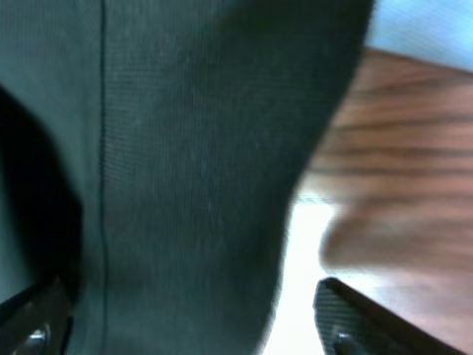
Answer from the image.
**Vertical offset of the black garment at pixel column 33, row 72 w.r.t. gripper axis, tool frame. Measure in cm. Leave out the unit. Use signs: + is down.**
-6.1

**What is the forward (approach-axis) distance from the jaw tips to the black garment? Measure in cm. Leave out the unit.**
1.3

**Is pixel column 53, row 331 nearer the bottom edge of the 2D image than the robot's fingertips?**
yes

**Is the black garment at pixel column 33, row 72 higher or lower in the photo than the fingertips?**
higher

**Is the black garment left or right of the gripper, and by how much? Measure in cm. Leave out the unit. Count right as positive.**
-4.0

